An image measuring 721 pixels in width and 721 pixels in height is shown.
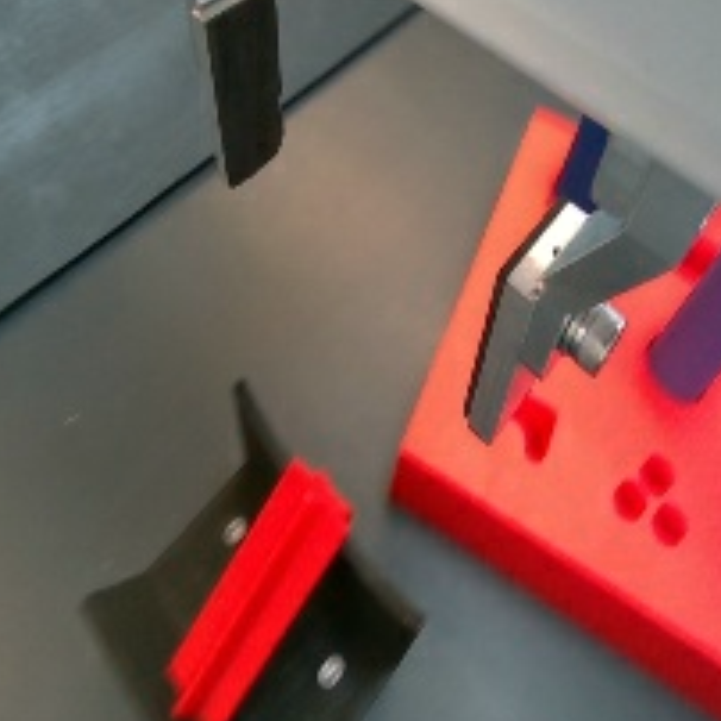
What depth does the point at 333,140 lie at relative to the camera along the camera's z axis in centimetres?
44.2

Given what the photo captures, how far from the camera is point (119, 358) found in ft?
1.143

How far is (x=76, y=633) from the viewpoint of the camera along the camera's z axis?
0.925 feet

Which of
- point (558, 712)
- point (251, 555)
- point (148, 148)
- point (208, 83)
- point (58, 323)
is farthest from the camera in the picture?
point (148, 148)

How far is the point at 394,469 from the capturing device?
336 mm

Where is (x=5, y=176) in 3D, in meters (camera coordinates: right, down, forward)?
(-0.227, -0.088, 0.344)

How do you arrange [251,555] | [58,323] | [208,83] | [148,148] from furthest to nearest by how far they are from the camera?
[148,148] > [58,323] > [251,555] > [208,83]

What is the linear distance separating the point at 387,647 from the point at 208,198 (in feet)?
0.881

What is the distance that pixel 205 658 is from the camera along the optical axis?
0.242 meters

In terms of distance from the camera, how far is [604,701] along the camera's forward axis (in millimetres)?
294

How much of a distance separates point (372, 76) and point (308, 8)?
6.7cm

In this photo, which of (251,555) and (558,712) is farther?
(558,712)

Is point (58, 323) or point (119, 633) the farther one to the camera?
point (58, 323)

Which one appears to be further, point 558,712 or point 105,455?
point 105,455

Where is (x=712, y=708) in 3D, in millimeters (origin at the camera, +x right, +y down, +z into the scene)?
(180, 134, 290)

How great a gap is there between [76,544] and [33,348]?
10.8 centimetres

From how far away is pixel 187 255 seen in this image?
0.385 m

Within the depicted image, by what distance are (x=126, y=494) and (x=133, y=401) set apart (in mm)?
46

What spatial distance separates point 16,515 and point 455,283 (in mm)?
297

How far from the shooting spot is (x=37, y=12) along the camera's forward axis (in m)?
0.349

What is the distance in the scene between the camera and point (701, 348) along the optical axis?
0.943 ft

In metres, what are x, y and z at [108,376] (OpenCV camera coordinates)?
(-0.159, 0.008, 0.343)

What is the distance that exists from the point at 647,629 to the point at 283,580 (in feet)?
0.585
